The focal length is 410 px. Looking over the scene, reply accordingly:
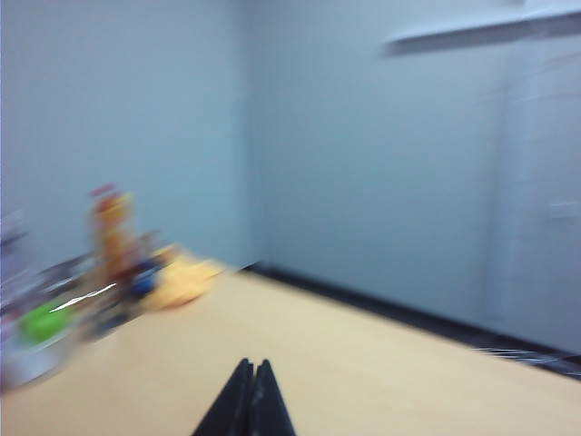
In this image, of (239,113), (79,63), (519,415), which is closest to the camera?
(519,415)

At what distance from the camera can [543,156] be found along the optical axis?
1.666m

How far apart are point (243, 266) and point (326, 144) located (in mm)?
1089

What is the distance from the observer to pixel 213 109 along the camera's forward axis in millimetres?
2403

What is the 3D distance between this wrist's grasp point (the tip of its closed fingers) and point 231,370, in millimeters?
702

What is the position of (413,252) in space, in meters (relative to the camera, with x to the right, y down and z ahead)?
(0.621, 0.191, 2.180)

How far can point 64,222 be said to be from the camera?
185.4 centimetres

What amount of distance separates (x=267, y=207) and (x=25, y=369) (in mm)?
2080

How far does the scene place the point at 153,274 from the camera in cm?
100.2

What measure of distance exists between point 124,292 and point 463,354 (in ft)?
2.477

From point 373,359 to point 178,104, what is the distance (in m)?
1.856

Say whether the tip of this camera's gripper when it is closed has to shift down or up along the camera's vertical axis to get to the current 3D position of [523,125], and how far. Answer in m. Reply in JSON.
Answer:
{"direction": "up", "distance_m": 0.403}

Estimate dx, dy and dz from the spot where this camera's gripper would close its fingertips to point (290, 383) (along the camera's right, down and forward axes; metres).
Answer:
(0.001, 0.245, 0.604)

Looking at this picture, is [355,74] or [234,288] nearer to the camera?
[234,288]

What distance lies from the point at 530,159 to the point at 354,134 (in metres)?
0.836

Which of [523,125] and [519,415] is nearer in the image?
[519,415]

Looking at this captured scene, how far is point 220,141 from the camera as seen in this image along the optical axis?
8.179 feet

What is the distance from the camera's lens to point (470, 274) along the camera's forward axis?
79.36 inches

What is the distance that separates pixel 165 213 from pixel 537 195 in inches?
71.38

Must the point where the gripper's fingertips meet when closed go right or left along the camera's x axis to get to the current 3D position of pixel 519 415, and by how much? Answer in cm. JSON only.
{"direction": "right", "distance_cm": 33.2}

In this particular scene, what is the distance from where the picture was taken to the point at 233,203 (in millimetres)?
2690

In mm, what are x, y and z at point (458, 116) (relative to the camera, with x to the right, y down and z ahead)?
(715, -438, 1818)

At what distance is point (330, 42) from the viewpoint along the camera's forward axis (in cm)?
210.5

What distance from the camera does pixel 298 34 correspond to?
2.219 metres

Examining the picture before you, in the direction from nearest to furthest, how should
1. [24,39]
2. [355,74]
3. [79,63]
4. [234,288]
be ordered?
[234,288], [24,39], [79,63], [355,74]

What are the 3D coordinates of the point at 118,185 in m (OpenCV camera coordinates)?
(-0.868, -0.152, 2.030)

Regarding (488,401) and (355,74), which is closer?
(488,401)
